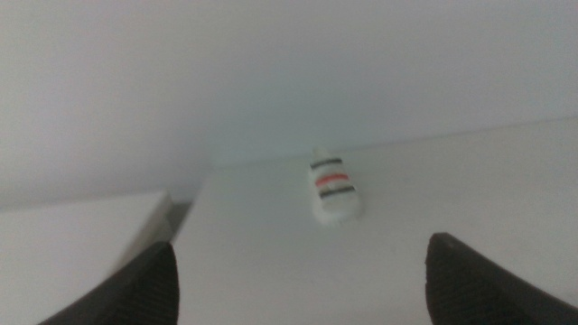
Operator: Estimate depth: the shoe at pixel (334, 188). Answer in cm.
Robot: Maybe 47.2 centimeters.
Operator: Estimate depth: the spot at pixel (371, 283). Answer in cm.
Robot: Maybe 37.8 centimeters.
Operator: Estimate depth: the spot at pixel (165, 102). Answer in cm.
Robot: Maybe 62.9 centimeters.
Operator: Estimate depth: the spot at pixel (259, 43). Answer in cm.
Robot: Maybe 58.2 centimeters.
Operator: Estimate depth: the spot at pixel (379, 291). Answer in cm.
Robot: Maybe 36.9 centimeters.
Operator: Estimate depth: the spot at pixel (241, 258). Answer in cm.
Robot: Maybe 44.8 centimeters.
